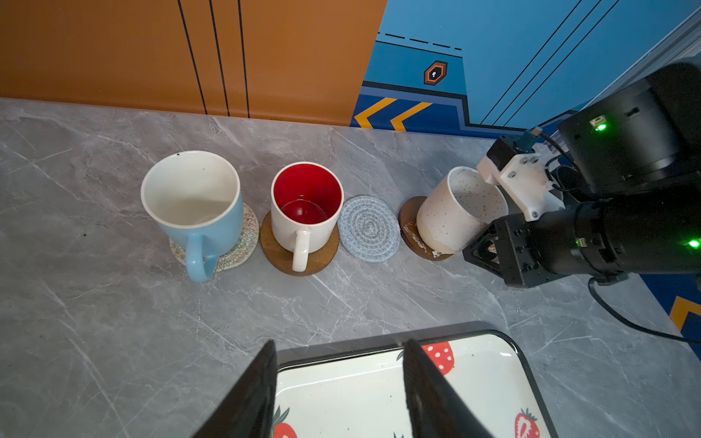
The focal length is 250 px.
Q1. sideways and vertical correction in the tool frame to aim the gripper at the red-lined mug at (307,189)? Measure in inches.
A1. left by 1.7in; down by 1.3in

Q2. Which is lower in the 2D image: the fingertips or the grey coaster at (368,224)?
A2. the fingertips

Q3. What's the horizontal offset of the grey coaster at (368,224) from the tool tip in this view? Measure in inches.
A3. right by 1.8in

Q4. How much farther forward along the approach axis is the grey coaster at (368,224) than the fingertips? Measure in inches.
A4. 10.9in

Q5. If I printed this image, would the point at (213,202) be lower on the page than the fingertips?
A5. no

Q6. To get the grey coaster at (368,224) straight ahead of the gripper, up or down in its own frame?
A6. down

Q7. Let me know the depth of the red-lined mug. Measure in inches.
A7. 13.2in

